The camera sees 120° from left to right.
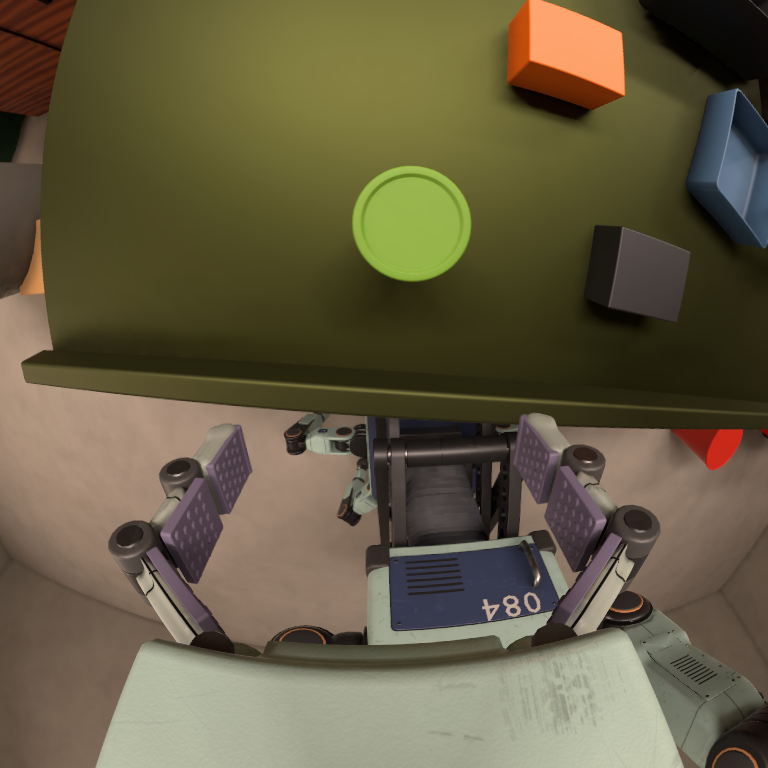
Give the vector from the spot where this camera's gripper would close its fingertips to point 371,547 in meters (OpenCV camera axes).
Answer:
(-0.017, 0.217, 0.363)

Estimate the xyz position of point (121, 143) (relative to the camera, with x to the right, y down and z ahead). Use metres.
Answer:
(-0.275, -0.252, 0.254)

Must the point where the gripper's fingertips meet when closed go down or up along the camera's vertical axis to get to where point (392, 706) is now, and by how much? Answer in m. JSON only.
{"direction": "down", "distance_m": 0.017}

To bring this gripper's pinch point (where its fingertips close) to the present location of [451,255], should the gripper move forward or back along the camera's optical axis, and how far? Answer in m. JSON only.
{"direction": "forward", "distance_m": 0.068}

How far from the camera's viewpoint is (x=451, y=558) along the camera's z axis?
0.47 meters

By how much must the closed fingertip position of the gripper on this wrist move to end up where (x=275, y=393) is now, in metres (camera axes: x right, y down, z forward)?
(-0.095, -0.015, 0.178)

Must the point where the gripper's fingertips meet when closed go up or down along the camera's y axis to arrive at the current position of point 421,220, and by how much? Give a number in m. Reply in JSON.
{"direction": "up", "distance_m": 0.119}

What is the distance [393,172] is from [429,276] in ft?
0.22

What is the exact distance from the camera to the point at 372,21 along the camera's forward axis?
222 millimetres

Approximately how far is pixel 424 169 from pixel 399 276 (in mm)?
66

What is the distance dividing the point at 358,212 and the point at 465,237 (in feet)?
0.21

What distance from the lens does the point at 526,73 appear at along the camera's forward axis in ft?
0.71

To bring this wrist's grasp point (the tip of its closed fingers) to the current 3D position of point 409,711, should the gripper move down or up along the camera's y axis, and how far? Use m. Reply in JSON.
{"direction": "down", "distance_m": 0.017}

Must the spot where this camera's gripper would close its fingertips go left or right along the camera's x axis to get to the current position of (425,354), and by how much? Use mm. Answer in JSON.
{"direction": "right", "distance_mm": 42}

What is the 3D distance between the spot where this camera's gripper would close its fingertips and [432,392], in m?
0.19

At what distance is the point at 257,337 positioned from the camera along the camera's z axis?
346mm

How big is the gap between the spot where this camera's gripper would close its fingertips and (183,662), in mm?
107

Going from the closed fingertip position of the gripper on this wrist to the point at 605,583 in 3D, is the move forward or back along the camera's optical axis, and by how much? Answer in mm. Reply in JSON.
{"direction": "back", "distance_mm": 76}

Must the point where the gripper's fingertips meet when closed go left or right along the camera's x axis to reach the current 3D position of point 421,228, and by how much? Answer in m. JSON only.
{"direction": "right", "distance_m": 0.023}

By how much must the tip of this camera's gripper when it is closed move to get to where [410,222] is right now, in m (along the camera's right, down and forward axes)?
(0.017, -0.117, 0.061)
